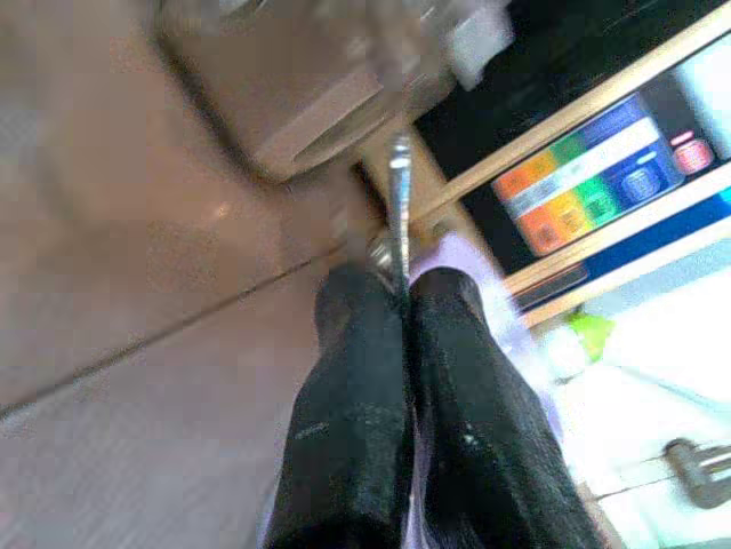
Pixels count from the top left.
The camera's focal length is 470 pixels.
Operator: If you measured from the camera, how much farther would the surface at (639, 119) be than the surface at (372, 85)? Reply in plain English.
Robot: Around 83 millimeters, I think.
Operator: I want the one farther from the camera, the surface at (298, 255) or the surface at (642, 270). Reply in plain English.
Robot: Looks like the surface at (642, 270).
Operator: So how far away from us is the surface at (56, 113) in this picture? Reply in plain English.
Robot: About 164 millimeters.
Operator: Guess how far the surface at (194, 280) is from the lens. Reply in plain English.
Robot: Maybe 182 millimeters.
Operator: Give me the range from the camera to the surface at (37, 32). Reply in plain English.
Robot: Depth: 175 millimeters.
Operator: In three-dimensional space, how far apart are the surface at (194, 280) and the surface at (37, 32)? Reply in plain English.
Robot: Roughly 111 millimeters in a straight line.
